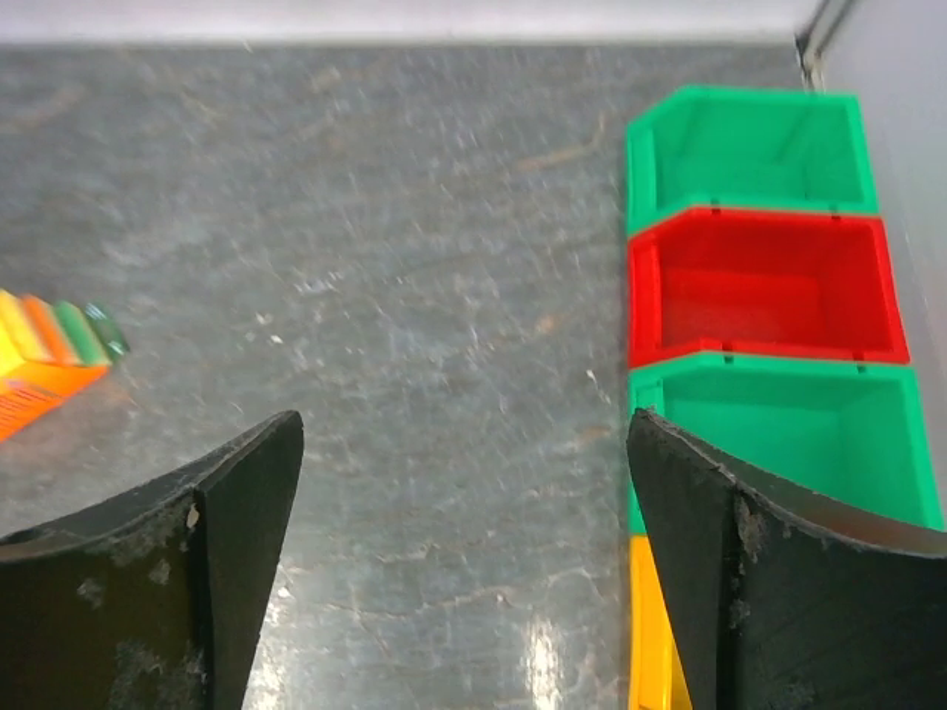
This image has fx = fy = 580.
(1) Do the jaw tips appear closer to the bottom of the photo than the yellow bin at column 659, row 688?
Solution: No.
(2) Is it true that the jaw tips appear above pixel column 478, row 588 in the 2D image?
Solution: Yes.
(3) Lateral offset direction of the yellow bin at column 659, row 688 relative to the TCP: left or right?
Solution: Right.
